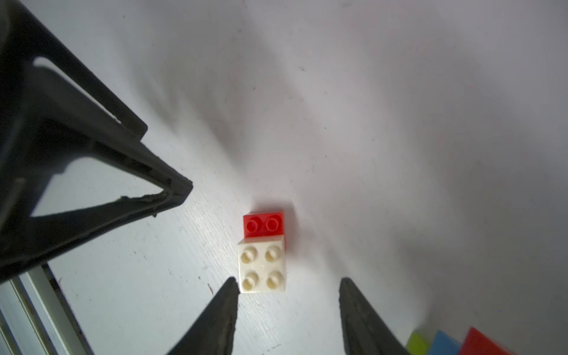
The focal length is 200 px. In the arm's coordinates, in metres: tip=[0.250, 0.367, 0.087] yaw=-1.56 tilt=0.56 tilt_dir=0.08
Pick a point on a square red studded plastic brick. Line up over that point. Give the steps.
Square red studded plastic brick: pixel (265, 224)
Going straight down, the gripper lands at: (287, 261)
Offset right in the picture: about -0.019 m
Offset up in the picture: about 0.021 m
Picture right, in the arm's axes = (cos(yaw), sin(yaw)) = (cos(-1.56), sin(-1.56)) = (0.011, -1.000)
Picture up, in the arm's axes = (-sin(yaw), cos(yaw)) = (1.000, 0.011)
Move = offset right * picture right + offset up * picture up = -0.019 * (0.011, -1.000) + 0.021 * (1.000, 0.011) = (0.021, 0.019) m
Goal = tip + move = (0.250, 0.367) + (0.021, 0.019) = (0.271, 0.386) m
Distance to move = sqrt(0.021^2 + 0.019^2) = 0.028 m
Already lined up (within 0.02 m)? 0.028 >= 0.02, so no
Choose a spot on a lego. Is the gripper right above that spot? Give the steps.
Lego: pixel (261, 250)
Going straight down, the gripper lands at: (287, 261)
Offset right in the picture: about -0.018 m
Offset up in the picture: about 0.007 m
Picture right, in the arm's axes = (cos(yaw), sin(yaw)) = (cos(-1.56), sin(-1.56)) = (0.011, -1.000)
Picture up, in the arm's axes = (-sin(yaw), cos(yaw)) = (1.000, 0.011)
Move = offset right * picture right + offset up * picture up = -0.018 * (0.011, -1.000) + 0.007 * (1.000, 0.011) = (0.007, 0.018) m
Goal = tip + move = (0.250, 0.367) + (0.007, 0.018) = (0.257, 0.385) m
Distance to move = sqrt(0.007^2 + 0.018^2) = 0.019 m
Lined up (within 0.02 m)? 0.019 < 0.02, so yes
